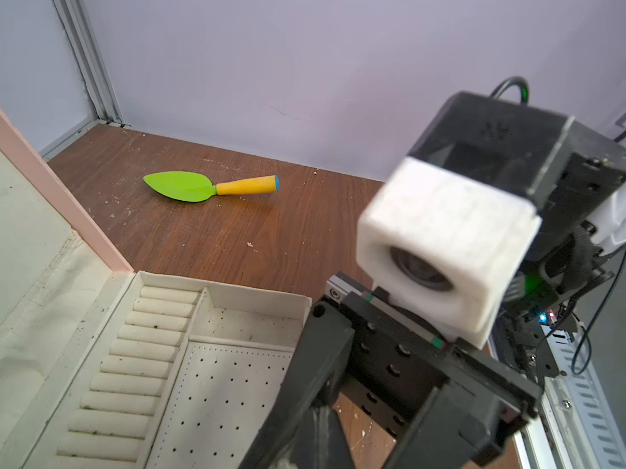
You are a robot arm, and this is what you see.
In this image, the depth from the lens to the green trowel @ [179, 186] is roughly 48.4 centimeters.
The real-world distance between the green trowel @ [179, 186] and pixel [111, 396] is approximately 33.4 centimeters.
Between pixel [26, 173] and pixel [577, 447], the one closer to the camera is pixel [26, 173].
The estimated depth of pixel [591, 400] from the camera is 33.4 centimeters.
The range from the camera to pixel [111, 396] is 22.0 centimeters.
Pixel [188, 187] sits 48.7 centimeters from the camera.
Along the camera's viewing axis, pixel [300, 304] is 29.0 centimeters out.
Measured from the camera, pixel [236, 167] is 55.1 centimeters away.
